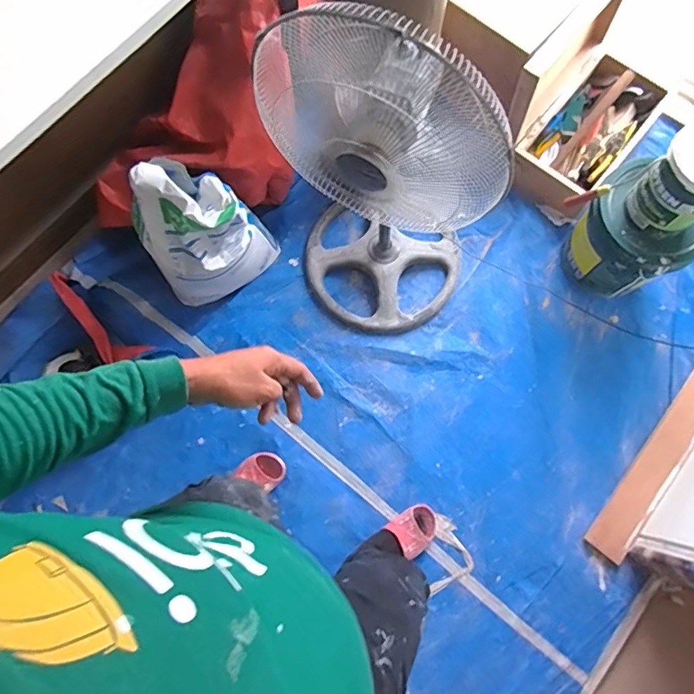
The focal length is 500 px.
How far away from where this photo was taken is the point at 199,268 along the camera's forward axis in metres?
1.320

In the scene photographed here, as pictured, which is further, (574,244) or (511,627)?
(574,244)

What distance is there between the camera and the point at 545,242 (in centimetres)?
158.3

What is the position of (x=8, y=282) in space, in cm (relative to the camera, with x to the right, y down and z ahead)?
(-105.1, -20.1, 159.4)

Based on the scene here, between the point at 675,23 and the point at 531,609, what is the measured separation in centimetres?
187.3

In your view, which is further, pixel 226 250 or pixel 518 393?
pixel 518 393

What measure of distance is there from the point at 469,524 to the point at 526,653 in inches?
13.78

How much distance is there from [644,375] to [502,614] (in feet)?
2.646

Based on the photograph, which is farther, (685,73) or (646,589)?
(685,73)

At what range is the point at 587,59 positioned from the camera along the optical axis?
5.116 ft

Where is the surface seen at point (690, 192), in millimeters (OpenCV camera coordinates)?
(763, -342, 1077)

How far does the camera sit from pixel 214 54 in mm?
1352

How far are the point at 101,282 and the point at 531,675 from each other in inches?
64.20

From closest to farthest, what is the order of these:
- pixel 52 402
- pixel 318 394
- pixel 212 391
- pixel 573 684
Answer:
pixel 52 402, pixel 212 391, pixel 318 394, pixel 573 684

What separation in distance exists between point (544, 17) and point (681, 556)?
172.9 centimetres

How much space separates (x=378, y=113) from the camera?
2.797 ft

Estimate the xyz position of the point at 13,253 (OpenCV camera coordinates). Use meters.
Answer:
(-0.984, -0.276, 1.514)

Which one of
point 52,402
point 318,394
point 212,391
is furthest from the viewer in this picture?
point 318,394

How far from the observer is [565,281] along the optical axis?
1.554m

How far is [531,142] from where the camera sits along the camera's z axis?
155.1 cm

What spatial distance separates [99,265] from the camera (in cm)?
153.5

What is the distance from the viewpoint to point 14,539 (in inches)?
8.69

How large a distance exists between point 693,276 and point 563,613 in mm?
1070
